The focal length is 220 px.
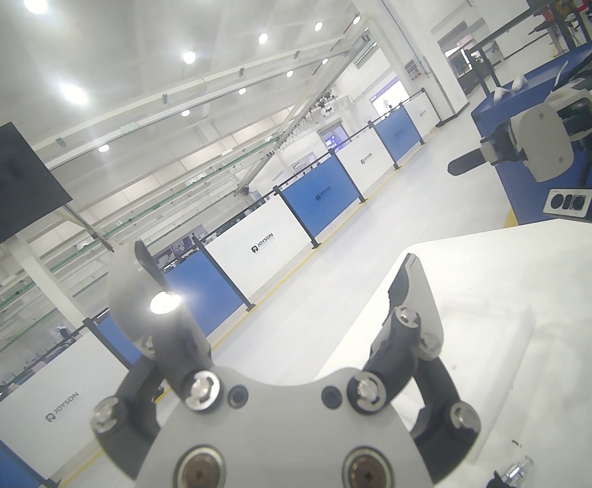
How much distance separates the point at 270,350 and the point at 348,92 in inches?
321.59

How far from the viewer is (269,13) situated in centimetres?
452.5

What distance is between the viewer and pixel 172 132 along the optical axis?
583.6cm

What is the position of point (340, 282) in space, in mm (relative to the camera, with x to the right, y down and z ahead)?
(550, 395, 2266)

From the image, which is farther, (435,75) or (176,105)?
(435,75)

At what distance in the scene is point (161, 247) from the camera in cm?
678.6

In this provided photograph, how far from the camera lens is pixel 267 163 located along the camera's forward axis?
21.653 feet

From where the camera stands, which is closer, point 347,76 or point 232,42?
point 232,42

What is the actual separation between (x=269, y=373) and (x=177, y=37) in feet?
18.390

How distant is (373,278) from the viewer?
1.989m

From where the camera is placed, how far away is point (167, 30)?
3599 millimetres

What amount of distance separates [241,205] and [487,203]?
594.4 centimetres

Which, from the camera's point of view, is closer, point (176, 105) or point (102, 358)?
point (102, 358)

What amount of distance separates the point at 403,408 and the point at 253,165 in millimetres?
6945

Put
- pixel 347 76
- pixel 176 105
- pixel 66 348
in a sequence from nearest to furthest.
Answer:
pixel 66 348
pixel 176 105
pixel 347 76

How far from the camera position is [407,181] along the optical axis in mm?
3747

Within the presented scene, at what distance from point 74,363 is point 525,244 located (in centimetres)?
337.5

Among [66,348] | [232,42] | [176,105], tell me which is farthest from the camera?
[232,42]

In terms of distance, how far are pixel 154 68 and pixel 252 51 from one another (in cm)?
239.7

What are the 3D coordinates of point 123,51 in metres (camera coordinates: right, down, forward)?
(-2.773, -3.259, 3.423)

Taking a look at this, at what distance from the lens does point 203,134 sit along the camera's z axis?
20.722ft

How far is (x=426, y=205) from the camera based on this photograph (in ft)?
8.287

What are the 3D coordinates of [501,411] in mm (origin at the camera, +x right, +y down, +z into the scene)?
(296, 232, 273)
